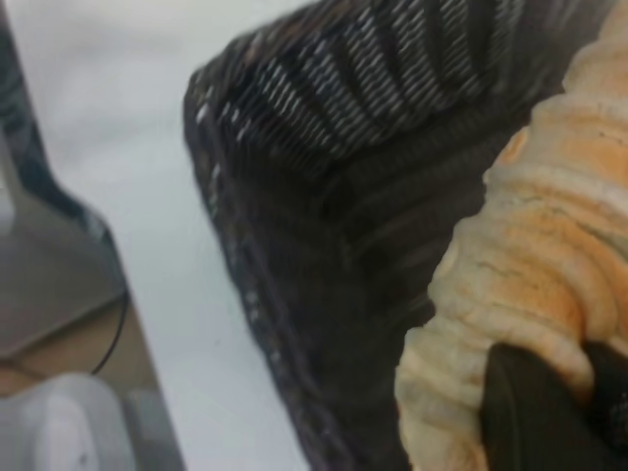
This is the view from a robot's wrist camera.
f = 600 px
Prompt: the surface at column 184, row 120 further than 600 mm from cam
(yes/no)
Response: no

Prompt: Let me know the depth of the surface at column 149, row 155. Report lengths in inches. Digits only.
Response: 14.6

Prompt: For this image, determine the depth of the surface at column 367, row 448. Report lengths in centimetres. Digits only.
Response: 20.8

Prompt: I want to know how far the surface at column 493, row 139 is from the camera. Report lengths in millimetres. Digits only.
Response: 323

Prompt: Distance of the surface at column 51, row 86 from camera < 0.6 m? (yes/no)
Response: yes

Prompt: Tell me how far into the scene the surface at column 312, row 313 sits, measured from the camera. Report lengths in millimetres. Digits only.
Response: 239

